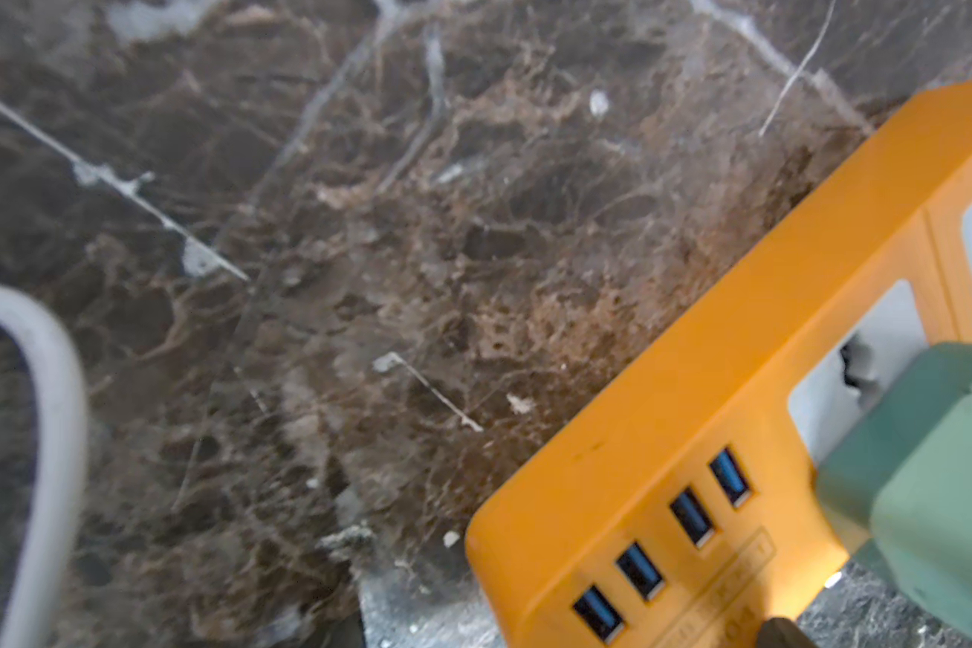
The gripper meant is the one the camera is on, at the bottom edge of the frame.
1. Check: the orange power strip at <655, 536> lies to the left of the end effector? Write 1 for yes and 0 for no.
0
